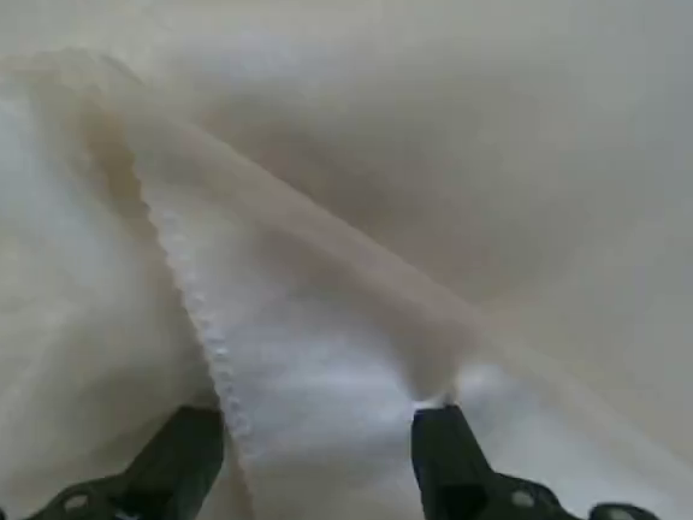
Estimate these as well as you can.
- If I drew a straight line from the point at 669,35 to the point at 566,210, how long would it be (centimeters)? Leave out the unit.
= 6.0
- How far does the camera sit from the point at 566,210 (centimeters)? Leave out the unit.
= 15.6
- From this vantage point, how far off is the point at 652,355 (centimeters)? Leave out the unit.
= 17.4
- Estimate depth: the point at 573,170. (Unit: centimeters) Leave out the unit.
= 15.2
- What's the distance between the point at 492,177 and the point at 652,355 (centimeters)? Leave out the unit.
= 9.7
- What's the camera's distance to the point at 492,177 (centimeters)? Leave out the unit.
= 14.9
